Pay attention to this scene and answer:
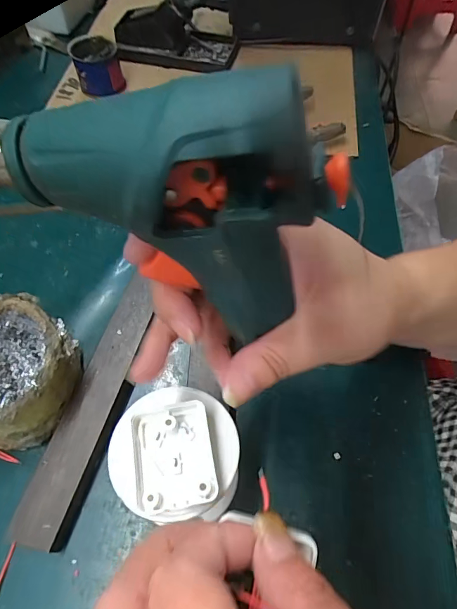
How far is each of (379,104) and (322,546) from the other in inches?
22.91

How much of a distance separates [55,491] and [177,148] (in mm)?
226

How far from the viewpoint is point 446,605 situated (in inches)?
8.60

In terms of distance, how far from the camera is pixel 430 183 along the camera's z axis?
63.5cm

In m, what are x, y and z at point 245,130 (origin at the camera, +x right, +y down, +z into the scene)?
(0.004, -0.043, 0.097)

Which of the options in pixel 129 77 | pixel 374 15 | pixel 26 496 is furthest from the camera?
pixel 374 15

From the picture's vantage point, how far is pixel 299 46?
52.4cm

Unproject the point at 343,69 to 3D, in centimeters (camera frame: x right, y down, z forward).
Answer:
(16.6, -33.9, 57.4)

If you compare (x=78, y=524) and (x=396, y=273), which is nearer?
(x=396, y=273)

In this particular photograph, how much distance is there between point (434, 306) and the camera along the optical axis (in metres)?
0.213

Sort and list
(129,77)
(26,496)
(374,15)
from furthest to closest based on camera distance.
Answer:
(374,15) → (129,77) → (26,496)

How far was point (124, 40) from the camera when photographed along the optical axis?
0.475 m

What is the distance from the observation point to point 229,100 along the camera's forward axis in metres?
0.103

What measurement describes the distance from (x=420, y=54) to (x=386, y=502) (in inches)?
102.77

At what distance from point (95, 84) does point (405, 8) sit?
647 millimetres

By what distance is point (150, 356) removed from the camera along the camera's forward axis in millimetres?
175

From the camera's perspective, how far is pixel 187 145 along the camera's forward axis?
0.331 ft

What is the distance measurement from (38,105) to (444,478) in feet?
1.872

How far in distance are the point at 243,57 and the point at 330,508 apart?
52.6cm

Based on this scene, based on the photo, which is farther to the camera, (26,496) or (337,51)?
(337,51)

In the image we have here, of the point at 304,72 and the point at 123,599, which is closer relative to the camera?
the point at 123,599

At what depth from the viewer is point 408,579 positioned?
8.91 inches

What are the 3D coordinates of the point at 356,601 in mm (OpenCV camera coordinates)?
(70, 164, 219)
